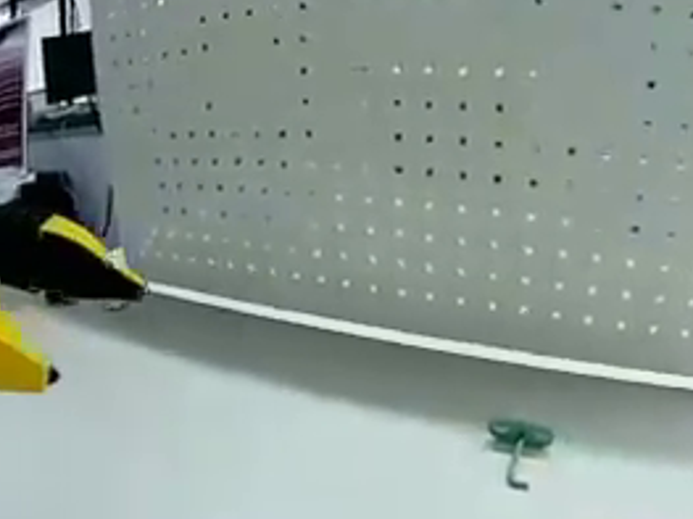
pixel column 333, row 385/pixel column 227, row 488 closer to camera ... Pixel column 227, row 488.
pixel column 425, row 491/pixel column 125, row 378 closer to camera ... Pixel column 425, row 491.
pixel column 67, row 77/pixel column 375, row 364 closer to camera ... Pixel column 375, row 364.
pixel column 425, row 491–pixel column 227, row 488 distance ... 12.7cm.
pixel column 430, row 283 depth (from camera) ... 44.3cm.
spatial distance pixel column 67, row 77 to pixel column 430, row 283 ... 274.1cm.
